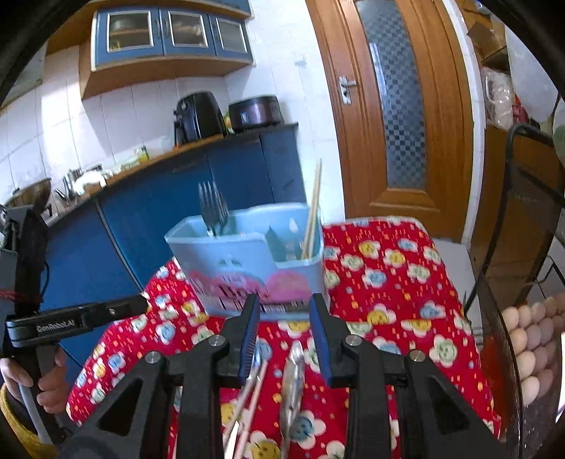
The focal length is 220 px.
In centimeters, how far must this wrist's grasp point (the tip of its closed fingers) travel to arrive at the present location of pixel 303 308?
13.0

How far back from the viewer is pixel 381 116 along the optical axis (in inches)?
38.93

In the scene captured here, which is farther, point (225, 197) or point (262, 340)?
point (225, 197)

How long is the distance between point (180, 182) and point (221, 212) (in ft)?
1.870

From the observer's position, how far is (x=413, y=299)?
0.824ft

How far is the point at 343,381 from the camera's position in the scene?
0.066 metres

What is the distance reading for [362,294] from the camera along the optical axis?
29.1cm

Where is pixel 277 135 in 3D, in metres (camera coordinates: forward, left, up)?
(1.154, 0.037, 0.646)

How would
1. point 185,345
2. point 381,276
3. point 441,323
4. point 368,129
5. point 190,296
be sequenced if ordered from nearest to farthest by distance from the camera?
point 441,323, point 185,345, point 381,276, point 190,296, point 368,129

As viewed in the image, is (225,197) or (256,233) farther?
(225,197)

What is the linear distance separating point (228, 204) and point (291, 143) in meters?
0.673

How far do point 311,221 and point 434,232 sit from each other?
135.5 centimetres

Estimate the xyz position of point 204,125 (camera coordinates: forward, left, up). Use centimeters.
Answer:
(90.1, 39.0, 59.4)

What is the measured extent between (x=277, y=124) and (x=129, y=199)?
97.3 centimetres

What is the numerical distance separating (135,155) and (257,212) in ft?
3.472

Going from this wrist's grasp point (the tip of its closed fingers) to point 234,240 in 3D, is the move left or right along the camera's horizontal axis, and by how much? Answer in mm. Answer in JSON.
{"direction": "left", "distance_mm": 49}

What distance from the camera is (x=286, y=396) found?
18.3 centimetres

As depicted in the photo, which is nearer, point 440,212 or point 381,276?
point 381,276

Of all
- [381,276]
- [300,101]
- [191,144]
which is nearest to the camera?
[381,276]

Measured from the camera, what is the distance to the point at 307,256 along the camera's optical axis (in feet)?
0.813

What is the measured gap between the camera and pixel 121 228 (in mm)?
533

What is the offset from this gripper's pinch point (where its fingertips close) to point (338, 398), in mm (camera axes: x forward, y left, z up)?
(40, -53, -114)

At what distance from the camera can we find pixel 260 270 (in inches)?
8.93

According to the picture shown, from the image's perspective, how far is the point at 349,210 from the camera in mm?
1440

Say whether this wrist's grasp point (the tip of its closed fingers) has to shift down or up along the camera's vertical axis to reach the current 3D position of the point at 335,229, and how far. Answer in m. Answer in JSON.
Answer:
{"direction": "up", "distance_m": 0.069}

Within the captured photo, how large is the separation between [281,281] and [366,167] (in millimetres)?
1226

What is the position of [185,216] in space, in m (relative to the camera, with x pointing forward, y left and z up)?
(0.747, 0.364, 0.106)
